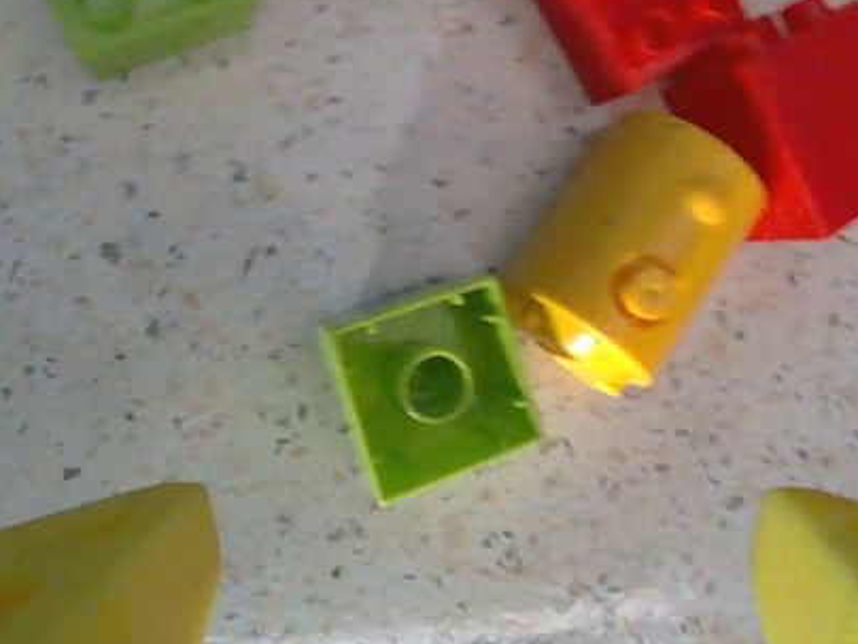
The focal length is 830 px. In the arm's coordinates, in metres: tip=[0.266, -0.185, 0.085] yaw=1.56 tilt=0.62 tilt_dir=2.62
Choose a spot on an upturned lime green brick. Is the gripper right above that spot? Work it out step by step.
Upturned lime green brick: pixel (432, 385)
Where the gripper would land: (376, 432)
Error right in the picture ≈ 0.010 m
Error up in the picture ≈ 0.008 m
Picture right, in the arm's axes = (cos(yaw), sin(yaw)) = (cos(1.56), sin(1.56)) = (0.011, 1.000)
Picture up, in the arm's axes = (-sin(yaw), cos(yaw)) = (-1.000, 0.011)
Move = error right × picture right + error up × picture up = 0.010 × (0.011, 1.000) + 0.008 × (-1.000, 0.011) = (-0.008, 0.010) m
Goal = tip + move = (0.266, -0.185) + (-0.008, 0.010) = (0.258, -0.175) m
Distance to move = √((-0.008)² + 0.010²) = 0.013 m
Lined up (within 0.02 m)? 0.013 < 0.02, so yes
